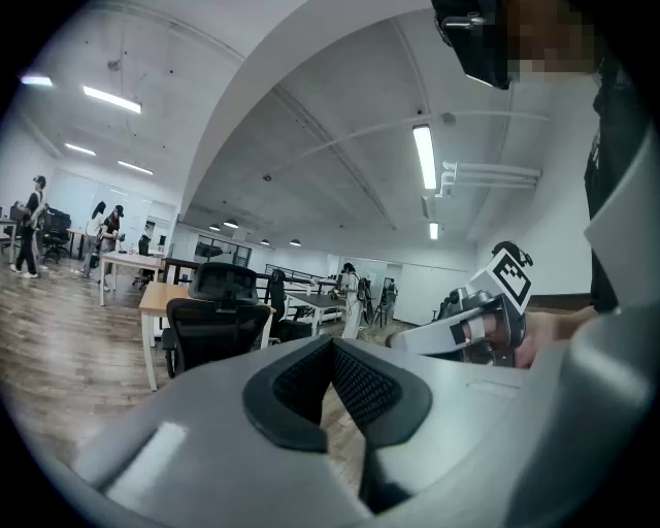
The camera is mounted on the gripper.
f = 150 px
Question: The surface at (x=438, y=193) is less than 0.9 m from camera, true? True or false?
Answer: False.

Question: Is the surface at (x=432, y=314) more distant from the camera than 2 m? True or false?
Answer: True.

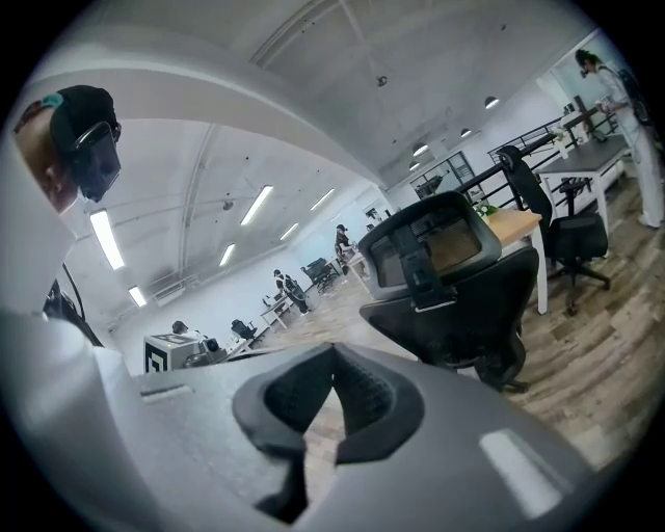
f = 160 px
Question: The surface at (x=364, y=298) is less than 6 m from camera, true? True or false?
Answer: True.

Question: Is the surface at (x=215, y=265) more distant from the camera than 3 m? True or false?
Answer: True.

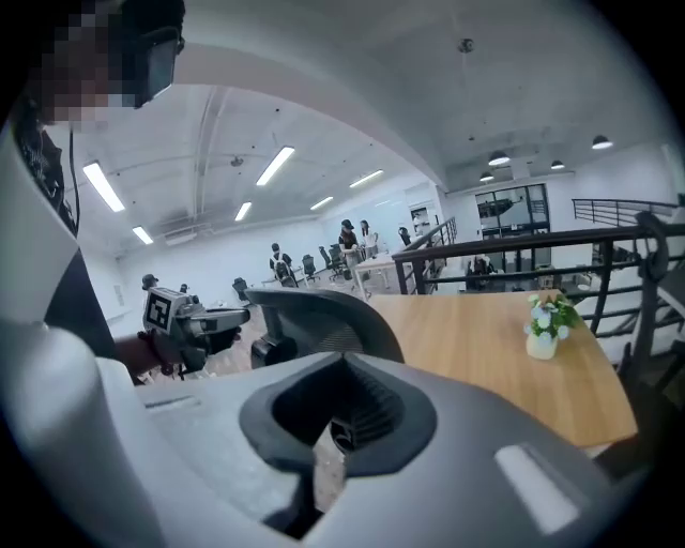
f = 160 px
Question: The surface at (x=244, y=236) is less than 6.9 m from camera, true? True or false?
Answer: True.

Question: Is the surface at (x=404, y=231) more distant from the camera than 5 m? True or false?
Answer: False.

